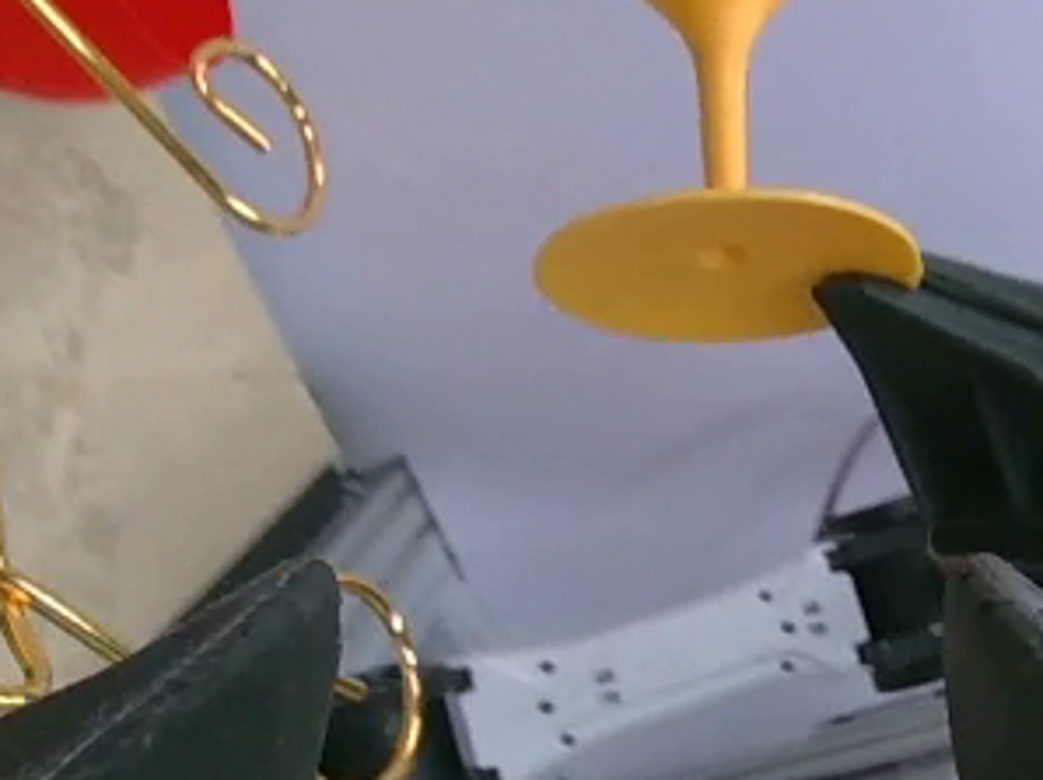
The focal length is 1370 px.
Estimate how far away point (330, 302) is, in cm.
90.0
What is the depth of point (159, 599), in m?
0.688
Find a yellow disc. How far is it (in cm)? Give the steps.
Pixel: (684, 264)
Edge pixels: (537, 265), (922, 265)
Size in pixels = 922 - 537 = 385 px
True size ≈ 7.5 cm
Distance from the camera = focal length · true size / size in pixels = 1370 · 7.5 / 385 = 26.7 cm
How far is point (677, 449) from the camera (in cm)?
89.7
